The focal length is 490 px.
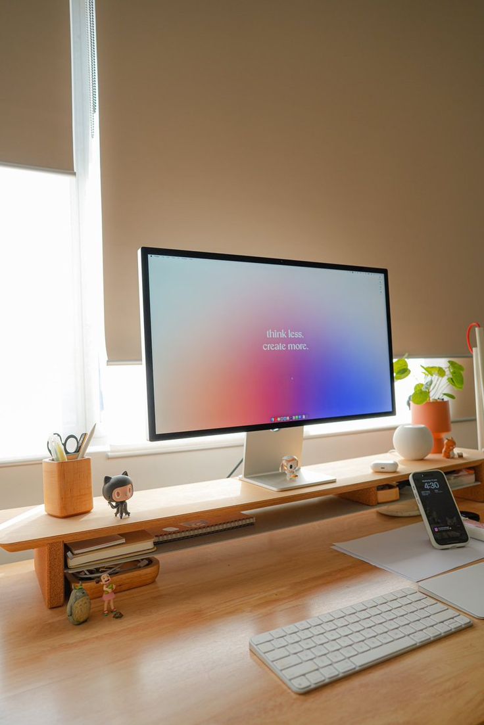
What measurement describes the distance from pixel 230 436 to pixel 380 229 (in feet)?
3.66

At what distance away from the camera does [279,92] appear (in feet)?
6.25

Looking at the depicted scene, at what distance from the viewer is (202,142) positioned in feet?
5.67

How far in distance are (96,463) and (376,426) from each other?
1.19 meters

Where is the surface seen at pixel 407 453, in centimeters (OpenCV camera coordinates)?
(46, 25, 135)

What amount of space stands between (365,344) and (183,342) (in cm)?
51

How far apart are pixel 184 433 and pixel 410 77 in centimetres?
212

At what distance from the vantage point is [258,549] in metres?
1.05

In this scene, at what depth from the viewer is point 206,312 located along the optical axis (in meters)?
1.04

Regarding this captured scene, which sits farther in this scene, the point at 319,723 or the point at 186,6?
the point at 186,6

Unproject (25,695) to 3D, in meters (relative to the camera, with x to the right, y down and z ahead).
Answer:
(-0.26, 0.40, 0.59)

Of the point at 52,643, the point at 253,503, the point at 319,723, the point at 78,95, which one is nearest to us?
the point at 319,723

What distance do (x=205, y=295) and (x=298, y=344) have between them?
26 cm

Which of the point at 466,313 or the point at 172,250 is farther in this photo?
the point at 466,313

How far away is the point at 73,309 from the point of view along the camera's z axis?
1.60 meters

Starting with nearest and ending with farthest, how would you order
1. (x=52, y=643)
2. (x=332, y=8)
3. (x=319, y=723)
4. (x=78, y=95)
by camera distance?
(x=319, y=723)
(x=52, y=643)
(x=78, y=95)
(x=332, y=8)

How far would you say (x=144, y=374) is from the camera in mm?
959

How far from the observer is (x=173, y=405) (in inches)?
39.0

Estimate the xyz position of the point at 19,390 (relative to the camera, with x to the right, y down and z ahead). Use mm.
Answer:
(-690, 86, 1523)

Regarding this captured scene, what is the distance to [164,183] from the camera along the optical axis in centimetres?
165

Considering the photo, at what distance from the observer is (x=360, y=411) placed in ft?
4.11

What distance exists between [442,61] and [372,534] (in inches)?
91.6
